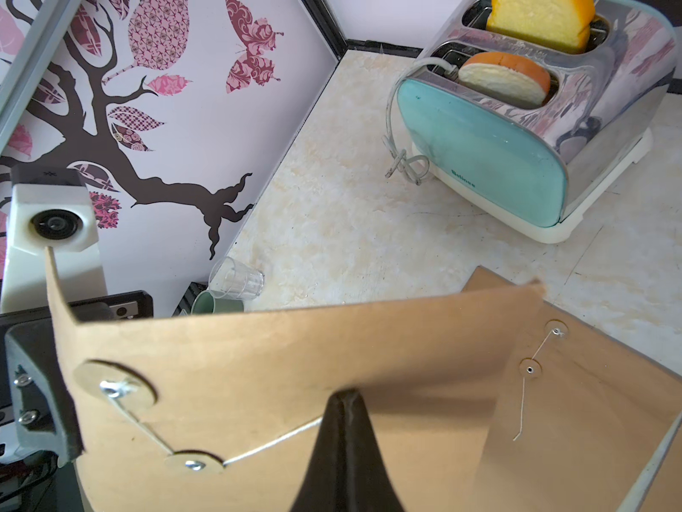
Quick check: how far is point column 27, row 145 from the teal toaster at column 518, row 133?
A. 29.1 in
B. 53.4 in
A
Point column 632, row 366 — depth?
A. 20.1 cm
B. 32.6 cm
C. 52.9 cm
B
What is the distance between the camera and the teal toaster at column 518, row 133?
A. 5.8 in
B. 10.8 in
B
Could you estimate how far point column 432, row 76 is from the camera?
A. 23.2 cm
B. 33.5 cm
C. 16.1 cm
B
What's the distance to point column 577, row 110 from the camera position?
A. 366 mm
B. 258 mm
B
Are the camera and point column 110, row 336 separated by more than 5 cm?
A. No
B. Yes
B
